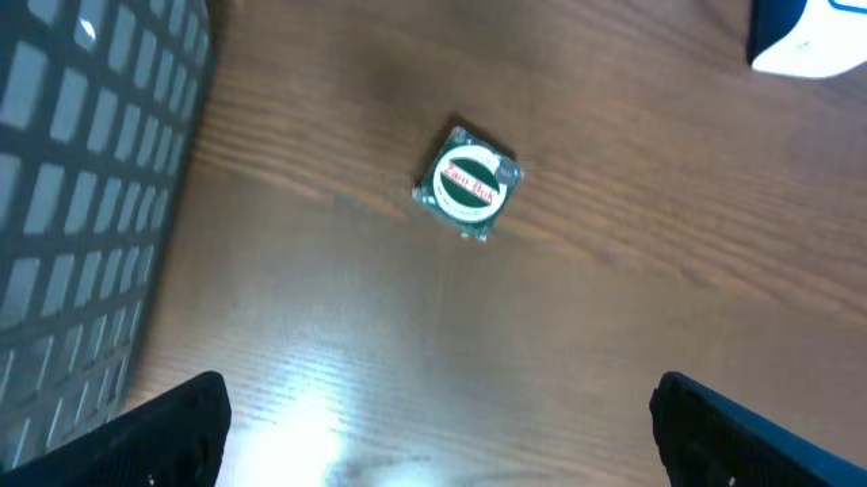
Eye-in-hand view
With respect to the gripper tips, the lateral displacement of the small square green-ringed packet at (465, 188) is 21 mm right.
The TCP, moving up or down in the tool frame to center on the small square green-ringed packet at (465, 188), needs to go 34 mm down.
